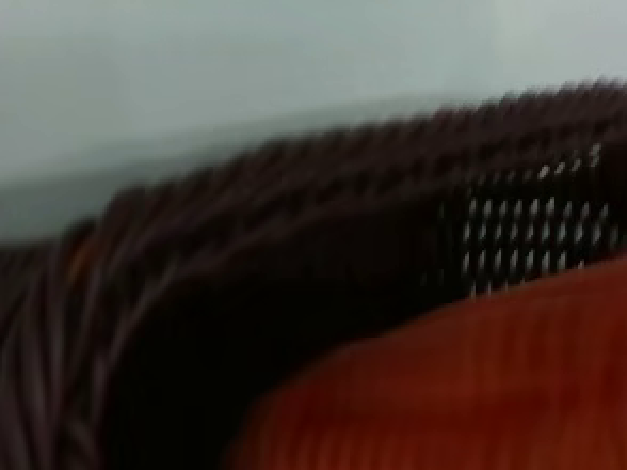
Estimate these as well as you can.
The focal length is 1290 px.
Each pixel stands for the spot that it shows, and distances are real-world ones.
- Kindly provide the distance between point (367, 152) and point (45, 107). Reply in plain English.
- ~86 mm
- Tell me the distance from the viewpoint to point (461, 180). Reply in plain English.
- Maybe 300 mm.
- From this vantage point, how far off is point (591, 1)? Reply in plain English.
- Its depth is about 550 mm.
